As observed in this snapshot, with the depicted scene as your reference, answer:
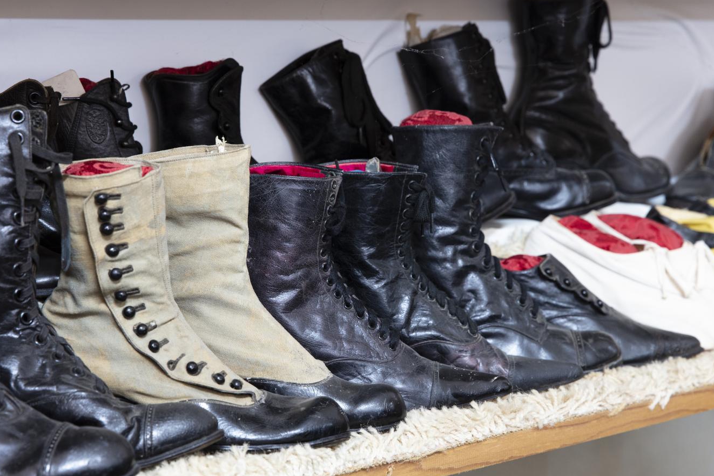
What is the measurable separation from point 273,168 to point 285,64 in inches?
14.7

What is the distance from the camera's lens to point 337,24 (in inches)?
49.7

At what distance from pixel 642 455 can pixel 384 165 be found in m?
0.87

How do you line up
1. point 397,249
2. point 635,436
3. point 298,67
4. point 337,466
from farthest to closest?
point 635,436 > point 298,67 > point 397,249 > point 337,466

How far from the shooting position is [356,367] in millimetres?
881

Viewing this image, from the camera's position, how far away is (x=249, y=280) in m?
0.84

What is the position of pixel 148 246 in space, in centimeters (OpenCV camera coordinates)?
(-18, 1, 74)

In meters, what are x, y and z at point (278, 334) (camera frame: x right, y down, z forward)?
(-0.08, 0.10, 0.83)

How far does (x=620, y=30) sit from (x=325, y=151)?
80cm

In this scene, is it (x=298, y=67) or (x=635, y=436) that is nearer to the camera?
(x=298, y=67)

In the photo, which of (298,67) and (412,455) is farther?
(298,67)

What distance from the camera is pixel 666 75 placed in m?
1.75

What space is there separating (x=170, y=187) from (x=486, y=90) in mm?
690

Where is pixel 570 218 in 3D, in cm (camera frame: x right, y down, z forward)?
(33, -3, 129)

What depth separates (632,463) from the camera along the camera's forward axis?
59.0 inches

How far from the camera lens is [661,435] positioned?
5.04 feet

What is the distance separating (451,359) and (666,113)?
1063 mm

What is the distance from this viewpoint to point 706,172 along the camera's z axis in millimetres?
1684

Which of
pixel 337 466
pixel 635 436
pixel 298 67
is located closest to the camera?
pixel 337 466

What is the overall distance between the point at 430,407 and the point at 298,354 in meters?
0.16

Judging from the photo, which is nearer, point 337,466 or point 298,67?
point 337,466

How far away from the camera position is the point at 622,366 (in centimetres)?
109

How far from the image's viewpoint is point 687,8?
1750mm
